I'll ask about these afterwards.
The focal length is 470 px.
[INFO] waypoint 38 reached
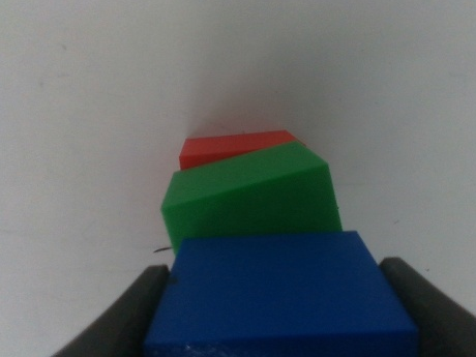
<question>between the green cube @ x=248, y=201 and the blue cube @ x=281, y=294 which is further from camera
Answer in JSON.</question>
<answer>{"answer": "green cube"}</answer>
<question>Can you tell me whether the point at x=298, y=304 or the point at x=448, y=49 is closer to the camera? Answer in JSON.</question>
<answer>{"answer": "point at x=298, y=304"}</answer>
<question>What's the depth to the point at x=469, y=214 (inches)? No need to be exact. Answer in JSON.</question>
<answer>{"answer_in": 9}</answer>
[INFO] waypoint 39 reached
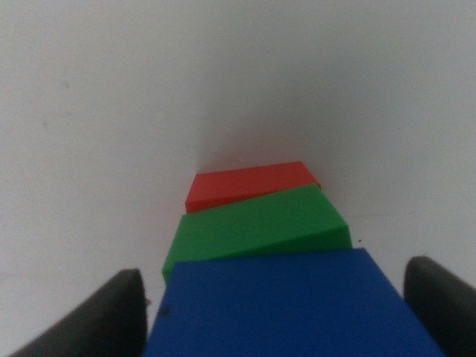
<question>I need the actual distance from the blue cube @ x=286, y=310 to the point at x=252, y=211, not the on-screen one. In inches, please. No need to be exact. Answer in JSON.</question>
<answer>{"answer_in": 2}</answer>
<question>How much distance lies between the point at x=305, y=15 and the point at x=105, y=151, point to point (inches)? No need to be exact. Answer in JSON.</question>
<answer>{"answer_in": 4}</answer>
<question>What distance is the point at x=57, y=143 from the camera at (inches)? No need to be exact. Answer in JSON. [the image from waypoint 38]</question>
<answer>{"answer_in": 9}</answer>
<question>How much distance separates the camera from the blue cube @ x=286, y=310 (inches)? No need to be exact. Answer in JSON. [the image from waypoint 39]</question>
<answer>{"answer_in": 4}</answer>
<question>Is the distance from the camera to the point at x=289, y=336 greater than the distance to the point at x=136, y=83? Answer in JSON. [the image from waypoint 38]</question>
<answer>{"answer": false}</answer>
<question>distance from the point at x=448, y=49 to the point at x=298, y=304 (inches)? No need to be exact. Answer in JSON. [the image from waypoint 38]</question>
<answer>{"answer_in": 7}</answer>
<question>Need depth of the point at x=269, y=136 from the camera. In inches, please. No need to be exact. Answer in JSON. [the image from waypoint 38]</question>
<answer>{"answer_in": 8}</answer>
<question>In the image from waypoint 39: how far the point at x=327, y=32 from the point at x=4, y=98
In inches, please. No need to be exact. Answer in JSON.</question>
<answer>{"answer_in": 5}</answer>
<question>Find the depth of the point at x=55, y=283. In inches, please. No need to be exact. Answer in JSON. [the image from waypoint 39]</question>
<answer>{"answer_in": 9}</answer>
